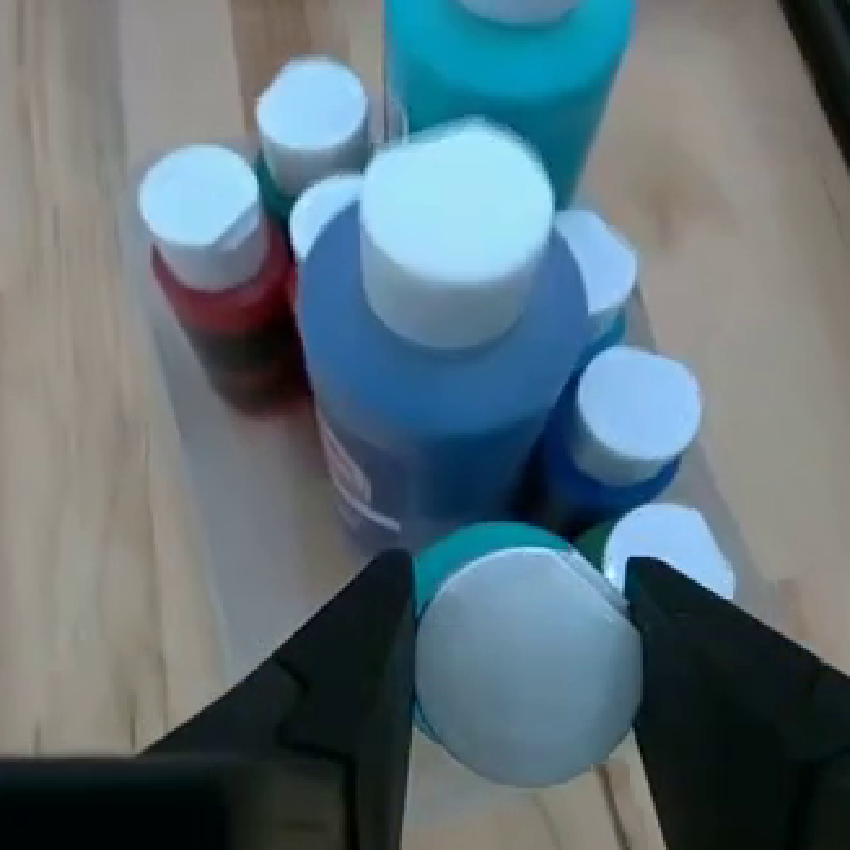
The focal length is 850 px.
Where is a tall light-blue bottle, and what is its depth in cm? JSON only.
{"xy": [506, 50], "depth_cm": 15.9}
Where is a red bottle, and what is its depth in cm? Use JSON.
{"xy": [216, 273], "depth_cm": 19.9}
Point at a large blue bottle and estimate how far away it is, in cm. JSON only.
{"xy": [441, 340], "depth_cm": 13.2}
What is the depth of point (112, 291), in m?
0.29
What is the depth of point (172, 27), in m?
0.33
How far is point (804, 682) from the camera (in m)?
0.07
